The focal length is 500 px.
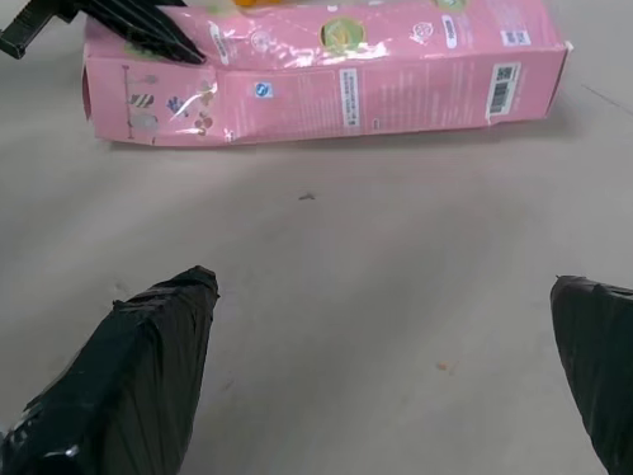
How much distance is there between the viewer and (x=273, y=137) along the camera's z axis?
0.290m

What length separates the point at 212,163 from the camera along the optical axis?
29.4cm

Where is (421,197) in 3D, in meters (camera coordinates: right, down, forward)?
(0.058, -0.022, 0.272)

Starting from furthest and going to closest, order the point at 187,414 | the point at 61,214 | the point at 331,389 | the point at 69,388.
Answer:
the point at 61,214 > the point at 331,389 > the point at 187,414 > the point at 69,388

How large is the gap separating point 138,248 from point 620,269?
24.1 cm

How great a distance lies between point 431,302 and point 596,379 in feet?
0.496

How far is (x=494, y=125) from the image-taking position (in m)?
0.303

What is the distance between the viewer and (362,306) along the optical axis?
233mm

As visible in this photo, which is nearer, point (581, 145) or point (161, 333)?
point (161, 333)

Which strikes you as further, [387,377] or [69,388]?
[387,377]

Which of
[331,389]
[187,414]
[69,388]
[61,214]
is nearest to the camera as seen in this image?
[69,388]

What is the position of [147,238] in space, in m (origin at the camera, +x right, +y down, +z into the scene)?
(-0.087, 0.000, 0.263)

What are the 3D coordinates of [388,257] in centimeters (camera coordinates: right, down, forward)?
(3.6, 1.0, 24.9)

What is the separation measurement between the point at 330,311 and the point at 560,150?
0.171m

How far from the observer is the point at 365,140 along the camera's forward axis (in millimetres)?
300

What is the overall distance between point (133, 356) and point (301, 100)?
0.228 metres

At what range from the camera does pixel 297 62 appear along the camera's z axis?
267mm

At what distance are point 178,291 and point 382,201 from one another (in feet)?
0.644

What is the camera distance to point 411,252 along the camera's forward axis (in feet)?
0.821

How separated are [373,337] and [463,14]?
17.9 centimetres

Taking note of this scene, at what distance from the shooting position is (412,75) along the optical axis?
0.264m

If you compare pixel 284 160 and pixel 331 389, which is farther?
pixel 284 160

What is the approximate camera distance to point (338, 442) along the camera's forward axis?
0.196m
